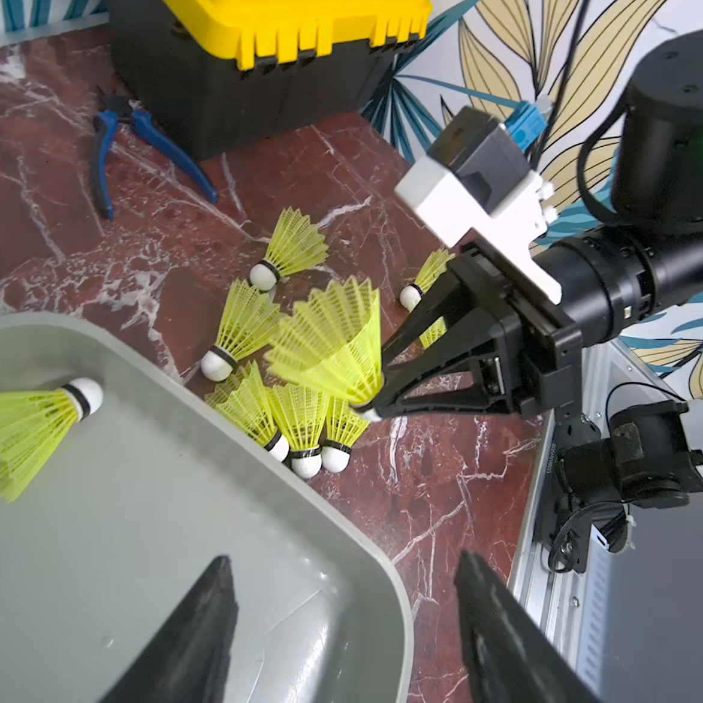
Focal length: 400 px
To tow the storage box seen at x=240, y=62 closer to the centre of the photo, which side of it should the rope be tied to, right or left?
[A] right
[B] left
A
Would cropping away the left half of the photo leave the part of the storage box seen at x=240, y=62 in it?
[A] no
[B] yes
A
